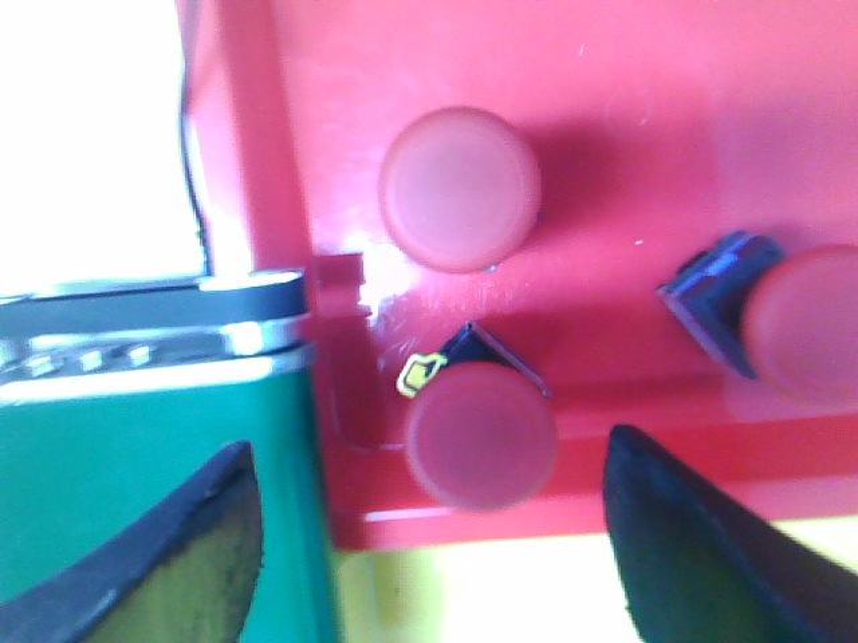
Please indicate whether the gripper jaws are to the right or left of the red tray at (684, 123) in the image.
left
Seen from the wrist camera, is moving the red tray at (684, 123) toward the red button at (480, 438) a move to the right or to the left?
left
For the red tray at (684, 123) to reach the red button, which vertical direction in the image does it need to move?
down
